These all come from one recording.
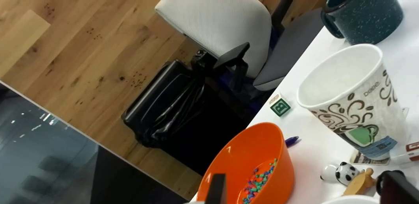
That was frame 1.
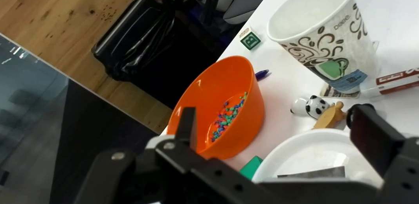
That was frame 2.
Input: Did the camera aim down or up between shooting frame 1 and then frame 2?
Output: Down.
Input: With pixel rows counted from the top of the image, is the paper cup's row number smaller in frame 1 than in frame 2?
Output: No.
